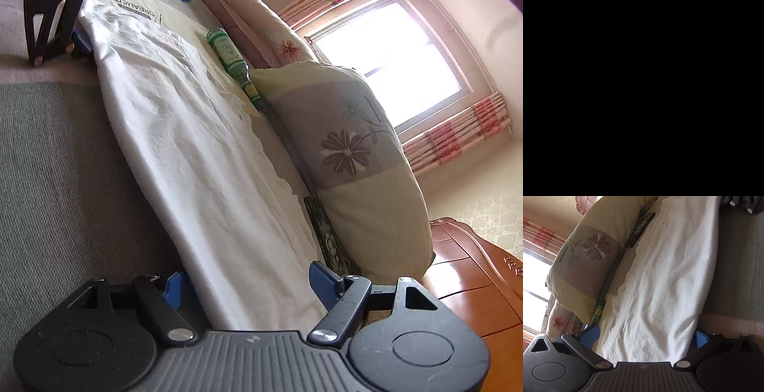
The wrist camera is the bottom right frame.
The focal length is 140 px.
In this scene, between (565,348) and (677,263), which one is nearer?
(565,348)

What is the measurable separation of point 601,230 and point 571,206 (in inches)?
61.16

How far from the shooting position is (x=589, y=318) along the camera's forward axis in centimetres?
47.8

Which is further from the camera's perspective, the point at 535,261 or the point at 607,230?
the point at 535,261

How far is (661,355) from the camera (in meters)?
0.16

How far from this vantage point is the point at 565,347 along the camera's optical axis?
8.2 cm

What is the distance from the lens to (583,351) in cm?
7.1

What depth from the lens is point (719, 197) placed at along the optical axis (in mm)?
145

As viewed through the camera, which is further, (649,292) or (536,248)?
(536,248)

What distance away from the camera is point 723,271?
0.13 metres

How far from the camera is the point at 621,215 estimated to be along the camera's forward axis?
0.47 meters

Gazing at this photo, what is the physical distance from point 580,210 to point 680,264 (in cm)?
174.0

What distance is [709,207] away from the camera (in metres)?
0.17

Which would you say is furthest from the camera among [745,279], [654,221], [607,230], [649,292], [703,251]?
[607,230]

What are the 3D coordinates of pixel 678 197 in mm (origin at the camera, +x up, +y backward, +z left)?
(258, -284, -92)

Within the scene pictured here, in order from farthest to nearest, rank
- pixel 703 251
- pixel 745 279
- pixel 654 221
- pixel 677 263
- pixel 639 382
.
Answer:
pixel 654 221
pixel 677 263
pixel 703 251
pixel 745 279
pixel 639 382

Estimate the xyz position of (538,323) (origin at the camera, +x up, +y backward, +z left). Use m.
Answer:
(-0.571, -1.945, 1.980)

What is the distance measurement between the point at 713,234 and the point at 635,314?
0.615 ft

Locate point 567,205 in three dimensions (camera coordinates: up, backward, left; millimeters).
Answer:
(1232, -1354, 1056)

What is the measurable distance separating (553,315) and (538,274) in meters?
2.04

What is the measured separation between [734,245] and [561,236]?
2568 mm

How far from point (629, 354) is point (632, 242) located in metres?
0.38

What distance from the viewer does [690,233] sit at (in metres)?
0.20
